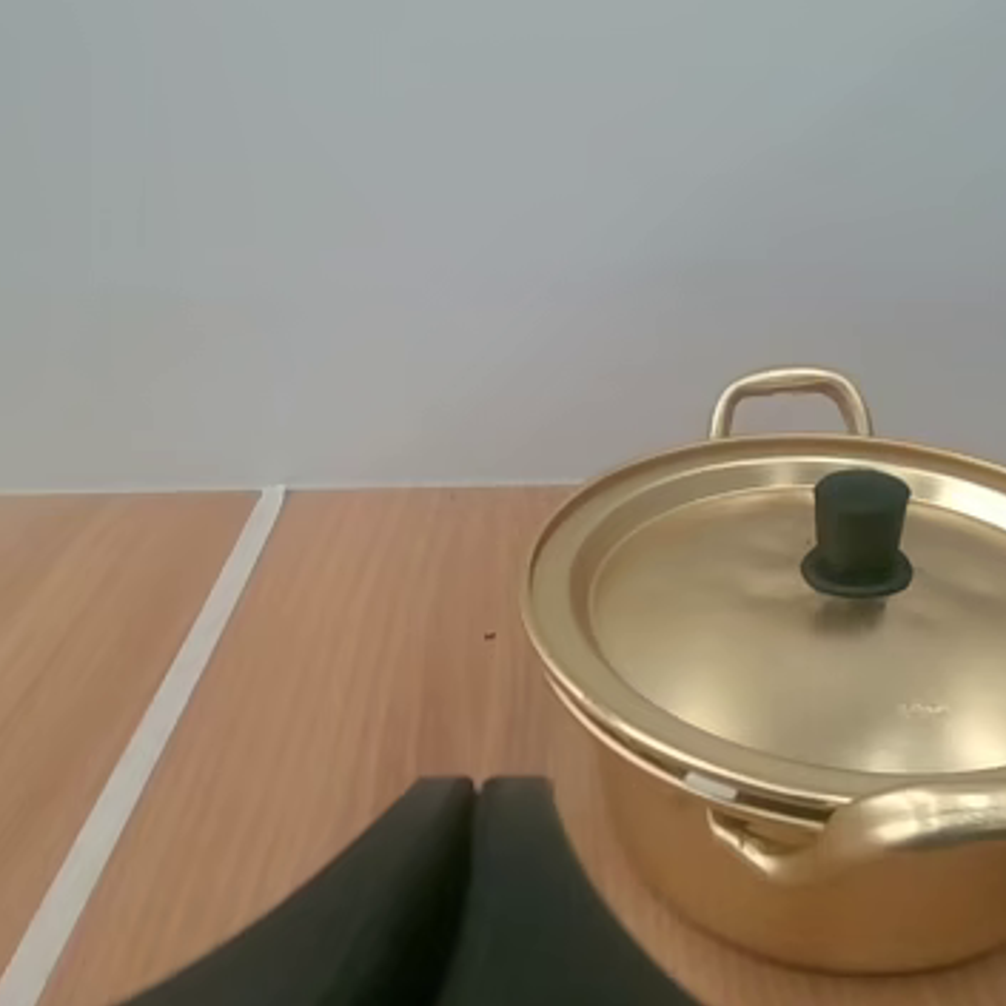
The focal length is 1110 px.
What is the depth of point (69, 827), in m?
0.318
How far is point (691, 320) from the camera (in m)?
0.462
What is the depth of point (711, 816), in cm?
24.0
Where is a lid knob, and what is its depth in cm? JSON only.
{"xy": [862, 503], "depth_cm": 26.9}
